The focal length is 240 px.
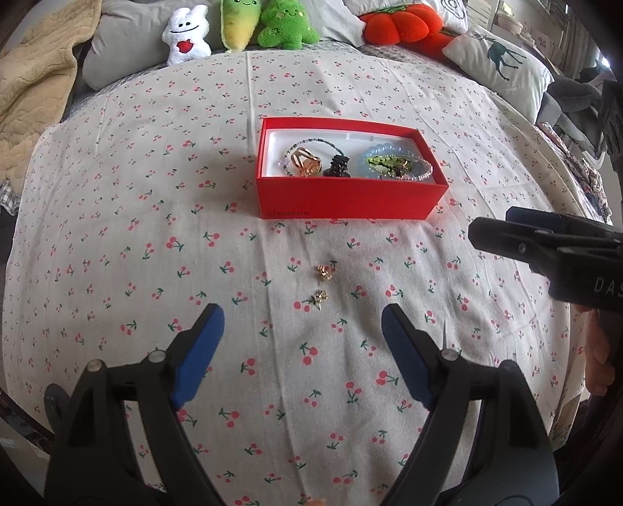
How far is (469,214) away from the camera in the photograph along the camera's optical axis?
239 mm

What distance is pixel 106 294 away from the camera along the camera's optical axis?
17.1cm

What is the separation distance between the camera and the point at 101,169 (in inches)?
10.02

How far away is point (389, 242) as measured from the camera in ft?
0.72

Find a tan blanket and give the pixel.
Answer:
(35, 85)

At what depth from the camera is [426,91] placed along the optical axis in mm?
379

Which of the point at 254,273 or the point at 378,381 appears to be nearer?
the point at 378,381

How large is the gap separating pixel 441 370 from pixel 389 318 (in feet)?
0.13

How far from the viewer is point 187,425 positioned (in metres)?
0.13

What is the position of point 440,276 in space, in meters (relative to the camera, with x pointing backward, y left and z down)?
(-0.204, -0.135, 0.030)

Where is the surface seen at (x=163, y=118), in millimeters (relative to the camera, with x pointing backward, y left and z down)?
(-300, 221, -203)

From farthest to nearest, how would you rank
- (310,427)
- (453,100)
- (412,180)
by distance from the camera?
(453,100)
(412,180)
(310,427)

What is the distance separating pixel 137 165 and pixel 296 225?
0.765 feet

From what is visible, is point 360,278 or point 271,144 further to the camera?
point 271,144

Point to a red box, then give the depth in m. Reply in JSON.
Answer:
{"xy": [343, 198], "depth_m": 0.207}

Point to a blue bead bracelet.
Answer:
(384, 155)

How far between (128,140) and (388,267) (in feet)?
1.31

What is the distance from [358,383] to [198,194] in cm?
22.9

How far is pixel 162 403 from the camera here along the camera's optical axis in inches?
1.89

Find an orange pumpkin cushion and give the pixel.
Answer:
(401, 25)

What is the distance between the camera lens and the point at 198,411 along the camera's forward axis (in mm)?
134
